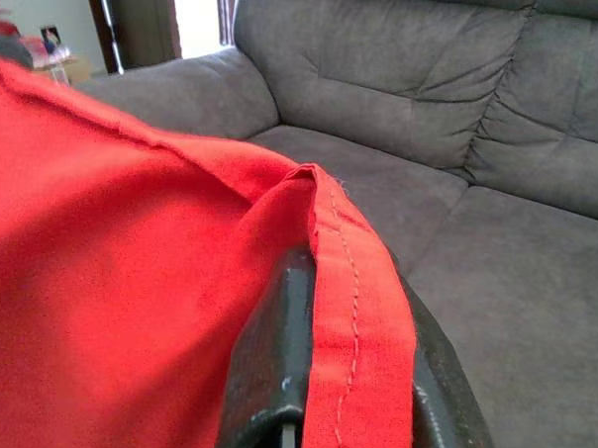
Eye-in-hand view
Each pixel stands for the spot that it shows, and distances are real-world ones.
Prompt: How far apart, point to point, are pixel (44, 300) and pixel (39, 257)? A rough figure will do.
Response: about 1 cm

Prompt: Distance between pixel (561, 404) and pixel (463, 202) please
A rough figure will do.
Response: about 40 cm

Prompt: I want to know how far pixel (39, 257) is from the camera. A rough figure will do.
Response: about 10 cm

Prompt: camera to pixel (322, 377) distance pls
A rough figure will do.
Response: about 6 cm

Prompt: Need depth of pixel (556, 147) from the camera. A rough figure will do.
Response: about 74 cm

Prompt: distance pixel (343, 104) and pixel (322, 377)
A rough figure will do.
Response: about 91 cm

